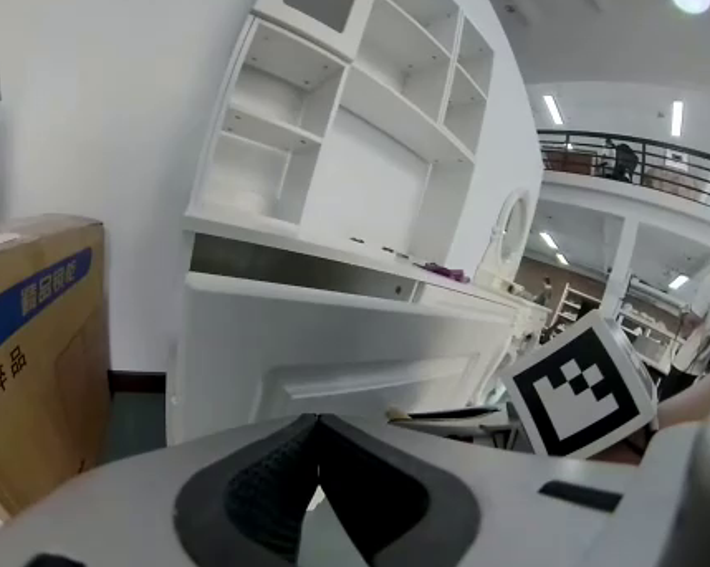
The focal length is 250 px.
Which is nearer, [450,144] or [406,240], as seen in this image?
[450,144]

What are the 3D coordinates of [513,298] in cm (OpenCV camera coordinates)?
(98.8, 8.4, 146.1)

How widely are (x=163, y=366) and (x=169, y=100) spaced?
2.913ft

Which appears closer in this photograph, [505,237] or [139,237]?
[139,237]

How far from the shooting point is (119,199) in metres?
0.501

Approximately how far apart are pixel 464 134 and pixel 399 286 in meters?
0.969

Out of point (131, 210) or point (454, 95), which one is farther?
point (454, 95)

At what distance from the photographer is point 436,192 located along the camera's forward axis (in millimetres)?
1146

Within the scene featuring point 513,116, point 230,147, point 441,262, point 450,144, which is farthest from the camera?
point 513,116

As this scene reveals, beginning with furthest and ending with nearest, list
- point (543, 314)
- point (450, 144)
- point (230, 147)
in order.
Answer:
point (543, 314)
point (450, 144)
point (230, 147)

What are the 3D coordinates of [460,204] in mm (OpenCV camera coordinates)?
(463, -343, 1049)

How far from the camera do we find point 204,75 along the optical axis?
525 mm

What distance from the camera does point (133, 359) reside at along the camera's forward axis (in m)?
0.642

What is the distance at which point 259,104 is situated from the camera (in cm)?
67.4

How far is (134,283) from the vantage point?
23.29 inches

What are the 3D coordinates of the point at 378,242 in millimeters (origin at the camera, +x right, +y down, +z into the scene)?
(106, -187, 1132)

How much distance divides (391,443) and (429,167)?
51.71 inches

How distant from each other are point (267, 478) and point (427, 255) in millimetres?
1160

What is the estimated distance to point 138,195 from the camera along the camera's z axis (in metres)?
0.531

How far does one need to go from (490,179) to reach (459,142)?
0.817 m

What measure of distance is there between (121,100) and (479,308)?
1.119 metres

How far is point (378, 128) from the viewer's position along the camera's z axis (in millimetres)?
951

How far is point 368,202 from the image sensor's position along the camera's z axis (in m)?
1.038
